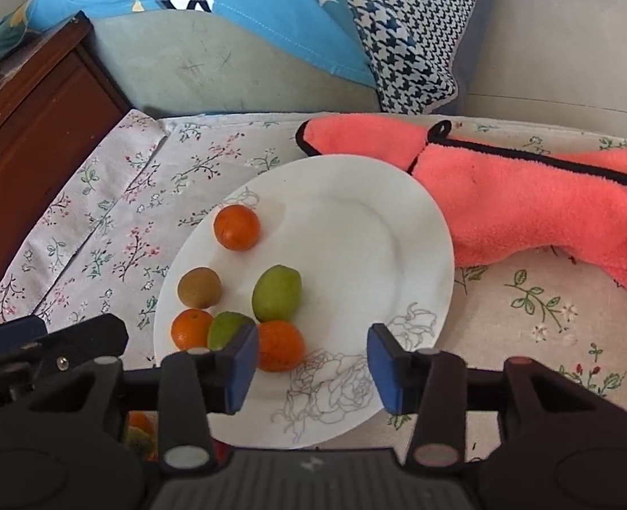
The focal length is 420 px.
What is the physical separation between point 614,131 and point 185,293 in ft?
2.549

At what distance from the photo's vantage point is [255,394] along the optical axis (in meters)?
0.235

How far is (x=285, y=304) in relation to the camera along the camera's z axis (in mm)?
246

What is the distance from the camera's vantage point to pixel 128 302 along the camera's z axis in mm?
327

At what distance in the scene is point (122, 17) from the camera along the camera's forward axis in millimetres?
367

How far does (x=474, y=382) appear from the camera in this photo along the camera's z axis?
3.51 inches

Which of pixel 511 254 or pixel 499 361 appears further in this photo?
pixel 511 254

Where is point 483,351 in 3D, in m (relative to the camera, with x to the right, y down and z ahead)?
(0.090, 0.052, 0.209)

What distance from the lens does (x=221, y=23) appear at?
0.335 m

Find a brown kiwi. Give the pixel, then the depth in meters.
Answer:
(199, 287), 0.272 meters

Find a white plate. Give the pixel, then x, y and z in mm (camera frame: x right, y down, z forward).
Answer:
[373,214], at (38, -26, 269)

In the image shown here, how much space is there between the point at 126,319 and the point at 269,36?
0.864 ft

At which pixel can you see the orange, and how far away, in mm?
(280, 345), 226 mm

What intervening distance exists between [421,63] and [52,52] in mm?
418

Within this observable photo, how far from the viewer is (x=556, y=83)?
2.424 feet

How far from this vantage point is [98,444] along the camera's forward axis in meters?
0.056

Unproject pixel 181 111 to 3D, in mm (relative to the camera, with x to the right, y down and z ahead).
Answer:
(-161, -174, 477)

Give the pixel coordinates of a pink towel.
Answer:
(572, 214)

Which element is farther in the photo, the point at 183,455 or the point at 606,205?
the point at 606,205

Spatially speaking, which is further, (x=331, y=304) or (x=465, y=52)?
(x=465, y=52)

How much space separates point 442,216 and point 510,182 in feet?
0.144

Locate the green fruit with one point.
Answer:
(225,330)
